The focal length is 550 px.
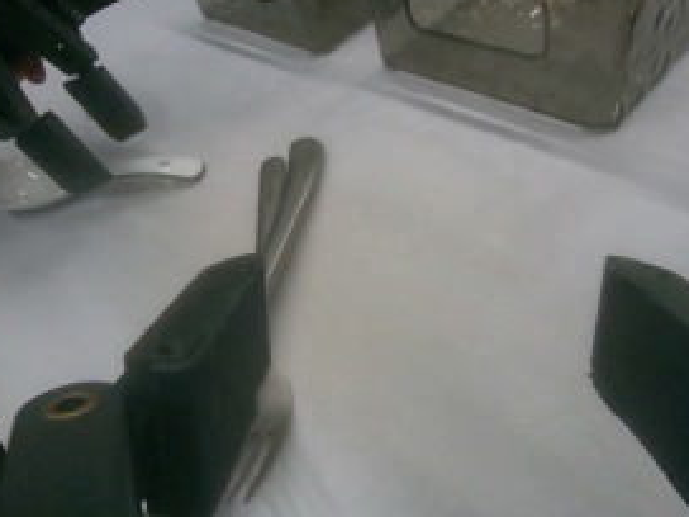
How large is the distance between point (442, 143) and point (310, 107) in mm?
90

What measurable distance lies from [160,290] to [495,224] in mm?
151

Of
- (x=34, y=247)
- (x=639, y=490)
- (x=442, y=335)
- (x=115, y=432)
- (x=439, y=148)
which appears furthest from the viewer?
(x=34, y=247)

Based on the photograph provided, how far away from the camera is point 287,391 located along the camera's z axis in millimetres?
200

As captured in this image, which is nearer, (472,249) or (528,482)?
(528,482)

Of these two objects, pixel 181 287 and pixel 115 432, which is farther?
pixel 181 287

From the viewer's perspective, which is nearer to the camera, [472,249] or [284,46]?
[472,249]

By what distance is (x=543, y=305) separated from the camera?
0.201 meters

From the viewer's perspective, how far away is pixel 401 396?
190 mm

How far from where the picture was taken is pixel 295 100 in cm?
33.5

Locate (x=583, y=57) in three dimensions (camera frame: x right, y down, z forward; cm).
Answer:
(10.5, -8.8, 23.2)

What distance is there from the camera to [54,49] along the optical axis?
29.2 cm

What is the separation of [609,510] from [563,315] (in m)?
0.067

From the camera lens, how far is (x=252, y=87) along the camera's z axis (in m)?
0.357

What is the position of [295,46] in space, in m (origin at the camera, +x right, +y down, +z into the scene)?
(-0.033, -0.146, 0.380)

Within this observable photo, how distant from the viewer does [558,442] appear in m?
0.167

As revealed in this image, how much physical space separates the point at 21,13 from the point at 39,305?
14.1 centimetres

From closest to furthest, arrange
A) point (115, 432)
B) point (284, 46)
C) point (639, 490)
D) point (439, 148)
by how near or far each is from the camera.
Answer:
point (115, 432)
point (639, 490)
point (439, 148)
point (284, 46)

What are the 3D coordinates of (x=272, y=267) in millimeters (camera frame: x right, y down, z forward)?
(-31, 4, 241)

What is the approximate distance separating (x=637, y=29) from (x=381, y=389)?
18.0 cm

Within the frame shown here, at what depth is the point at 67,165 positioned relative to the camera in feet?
0.899

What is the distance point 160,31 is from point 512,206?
13.49 inches

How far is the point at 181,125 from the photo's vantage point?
345 mm
